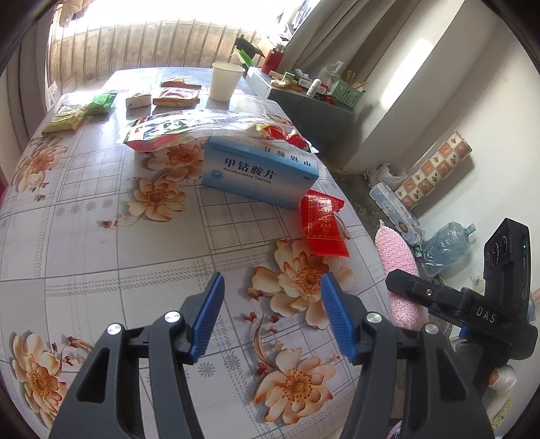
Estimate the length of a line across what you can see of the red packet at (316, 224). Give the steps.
True span: about 4.4 cm
Endpoints: (302, 226), (338, 222)
Span in pixels = sqrt((338 - 302)^2 + (226 - 222)^2) = 36 px
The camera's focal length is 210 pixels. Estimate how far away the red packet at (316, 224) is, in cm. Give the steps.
Depth = focal length * true span / span in pixels = 210 * 4.4 / 36 = 25.7 cm
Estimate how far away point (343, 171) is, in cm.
136.2
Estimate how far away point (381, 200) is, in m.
1.279
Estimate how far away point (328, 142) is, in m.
1.180
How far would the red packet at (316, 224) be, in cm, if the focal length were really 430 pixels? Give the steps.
Depth = focal length * true span / span in pixels = 430 * 4.4 / 36 = 52.6 cm
